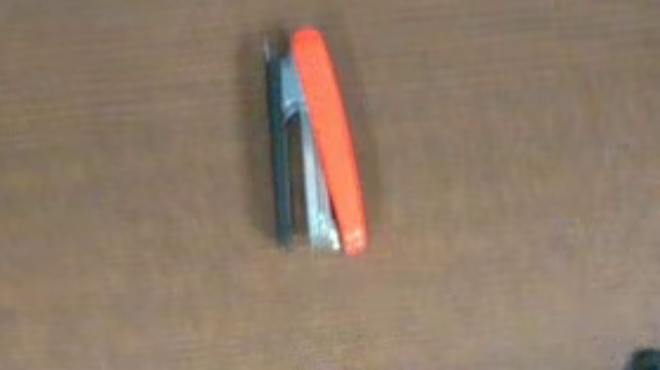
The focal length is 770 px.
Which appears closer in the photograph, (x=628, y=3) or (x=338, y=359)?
(x=338, y=359)

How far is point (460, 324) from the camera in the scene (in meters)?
0.360

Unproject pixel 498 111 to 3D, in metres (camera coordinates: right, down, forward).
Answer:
(0.081, -0.036, 0.380)

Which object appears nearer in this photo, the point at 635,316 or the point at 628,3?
the point at 635,316

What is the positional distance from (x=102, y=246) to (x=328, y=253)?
10.9 centimetres

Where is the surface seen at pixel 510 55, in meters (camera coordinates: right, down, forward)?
(0.088, -0.065, 0.386)

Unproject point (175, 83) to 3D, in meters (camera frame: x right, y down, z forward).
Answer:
(-0.079, -0.052, 0.383)

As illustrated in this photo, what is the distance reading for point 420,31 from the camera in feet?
1.274

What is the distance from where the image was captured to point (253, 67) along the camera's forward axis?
1.262ft

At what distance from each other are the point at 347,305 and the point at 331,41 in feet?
0.429

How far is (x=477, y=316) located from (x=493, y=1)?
0.157 meters

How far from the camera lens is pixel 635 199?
37.2 cm

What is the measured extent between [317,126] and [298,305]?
3.28 inches

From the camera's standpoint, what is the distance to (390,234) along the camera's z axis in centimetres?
36.8

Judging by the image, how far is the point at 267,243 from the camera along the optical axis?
0.367m

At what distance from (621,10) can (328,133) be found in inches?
6.41

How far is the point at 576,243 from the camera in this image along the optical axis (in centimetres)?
36.7

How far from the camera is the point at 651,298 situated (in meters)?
0.363

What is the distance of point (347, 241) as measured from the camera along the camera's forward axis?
0.350 meters

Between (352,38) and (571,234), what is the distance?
140mm
